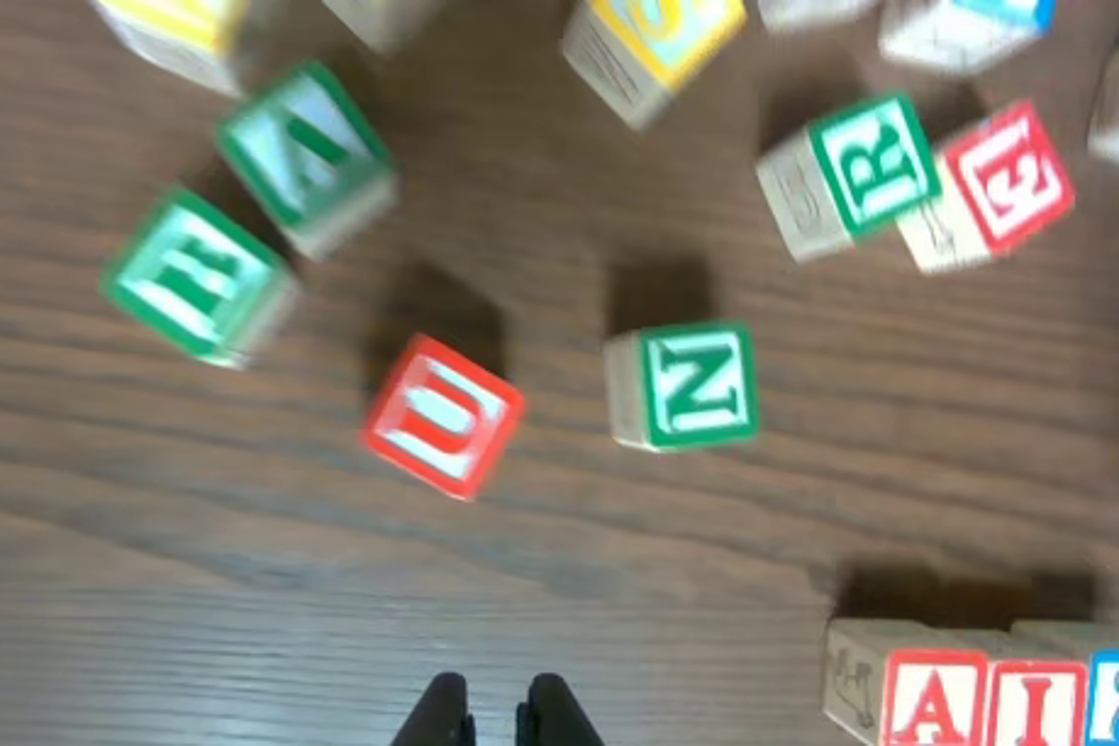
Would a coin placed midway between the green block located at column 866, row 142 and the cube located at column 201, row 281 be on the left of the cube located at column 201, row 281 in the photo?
No
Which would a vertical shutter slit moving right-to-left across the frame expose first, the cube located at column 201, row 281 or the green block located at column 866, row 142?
The green block
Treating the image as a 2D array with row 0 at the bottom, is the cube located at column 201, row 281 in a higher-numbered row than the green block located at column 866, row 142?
No
